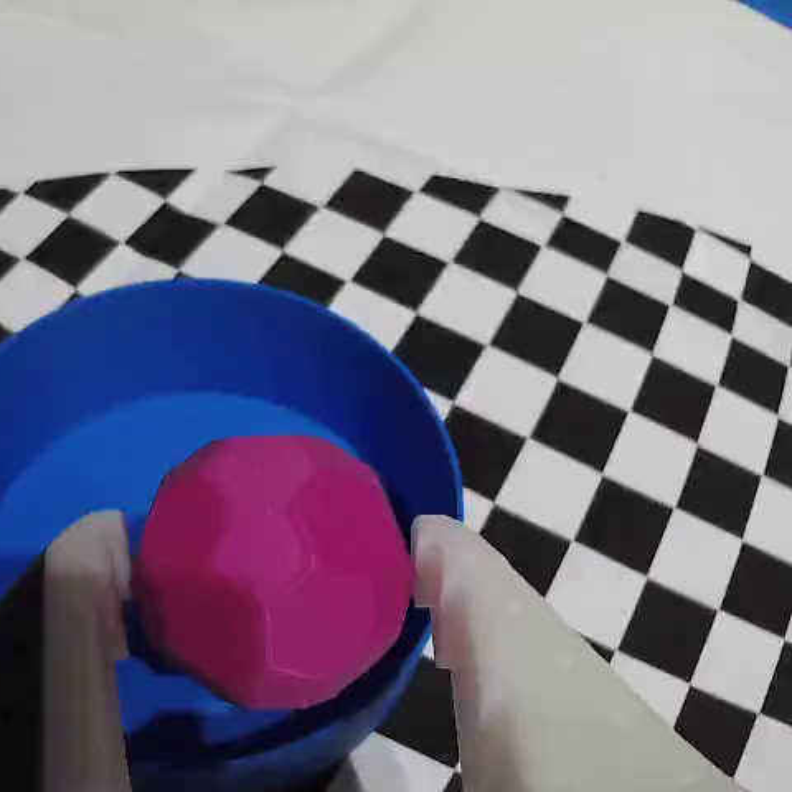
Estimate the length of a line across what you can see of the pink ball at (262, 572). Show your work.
Actual size ≈ 3.8 cm
Edge pixels: (132, 572), (411, 572)
Apparent size = 411 − 132 = 279 px
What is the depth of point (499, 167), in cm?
26.9
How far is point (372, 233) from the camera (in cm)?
25.0
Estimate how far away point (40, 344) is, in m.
0.182
